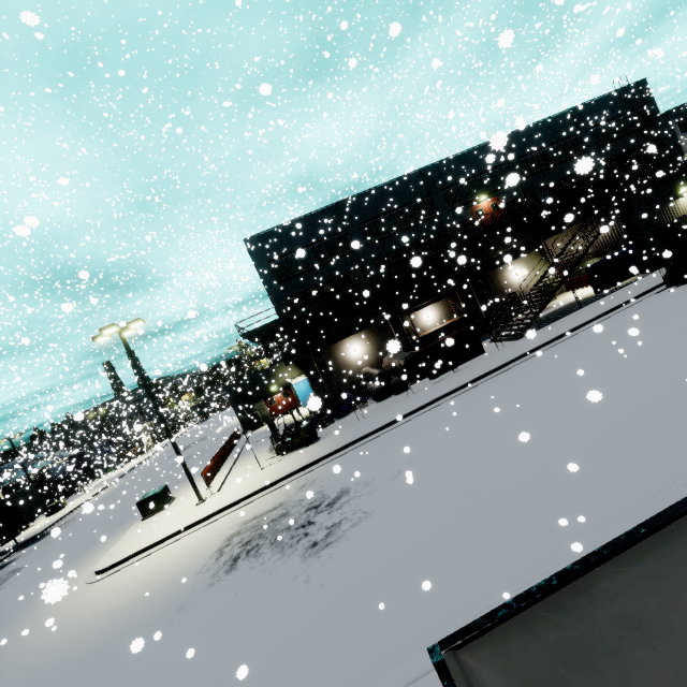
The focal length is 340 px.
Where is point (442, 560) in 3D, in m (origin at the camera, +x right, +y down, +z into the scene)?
(2.08, 4.56, 7.20)

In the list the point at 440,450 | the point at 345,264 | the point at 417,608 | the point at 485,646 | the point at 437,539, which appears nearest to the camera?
the point at 485,646

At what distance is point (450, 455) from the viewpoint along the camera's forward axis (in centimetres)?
1145

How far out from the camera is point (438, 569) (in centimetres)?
703

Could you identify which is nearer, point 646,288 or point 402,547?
point 402,547

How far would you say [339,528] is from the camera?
10148 mm

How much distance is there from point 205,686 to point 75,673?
5.27m

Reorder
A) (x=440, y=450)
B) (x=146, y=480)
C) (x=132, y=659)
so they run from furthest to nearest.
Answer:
(x=146, y=480), (x=440, y=450), (x=132, y=659)

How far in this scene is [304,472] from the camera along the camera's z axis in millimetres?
15938

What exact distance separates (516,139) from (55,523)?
56.3 meters

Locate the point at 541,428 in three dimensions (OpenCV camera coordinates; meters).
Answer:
(6.07, 2.61, 10.52)

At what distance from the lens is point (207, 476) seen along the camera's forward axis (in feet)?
67.8

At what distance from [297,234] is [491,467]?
76.9 ft

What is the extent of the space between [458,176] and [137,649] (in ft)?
112

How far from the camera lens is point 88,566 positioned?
16984mm

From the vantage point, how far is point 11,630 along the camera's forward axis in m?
13.6

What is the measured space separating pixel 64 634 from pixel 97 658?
136 inches

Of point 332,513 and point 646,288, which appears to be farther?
point 646,288

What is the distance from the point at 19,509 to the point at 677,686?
41.3m

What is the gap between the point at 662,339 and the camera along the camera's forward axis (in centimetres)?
1277

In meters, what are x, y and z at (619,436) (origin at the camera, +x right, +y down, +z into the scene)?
(6.87, 2.31, 8.54)

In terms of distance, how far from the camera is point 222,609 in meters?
8.94

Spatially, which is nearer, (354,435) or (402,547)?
(402,547)
